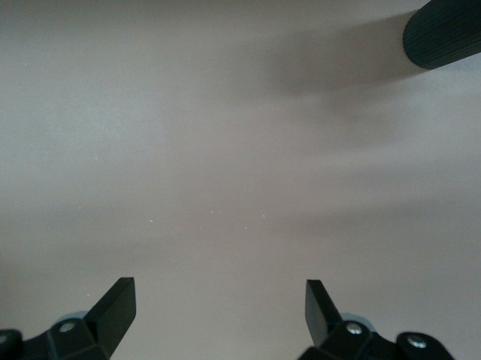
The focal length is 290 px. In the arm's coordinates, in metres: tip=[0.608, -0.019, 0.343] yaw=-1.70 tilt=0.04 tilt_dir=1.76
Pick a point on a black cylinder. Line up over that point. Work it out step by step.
Black cylinder: pixel (441, 35)
Going straight down, the gripper lands at: (241, 190)
Error right in the image ≈ 0.263 m
Error up in the image ≈ 0.215 m
Image right, in the arm's axes = (cos(yaw), sin(yaw)) = (cos(-1.70), sin(-1.70)) = (-0.129, -0.992)
Image up, in the arm's axes = (-sin(yaw), cos(yaw)) = (0.992, -0.129)
Move = error right × image right + error up × image up = 0.263 × (-0.129, -0.992) + 0.215 × (0.992, -0.129) = (0.179, -0.289) m
New position = tip + move = (0.608, -0.019) + (0.179, -0.289) = (0.787, -0.308) m
Length of the move = √(0.179² + (-0.289)²) = 0.340 m
Lined up before the move (within 0.02 m)? 0.340 ≥ 0.02, so no
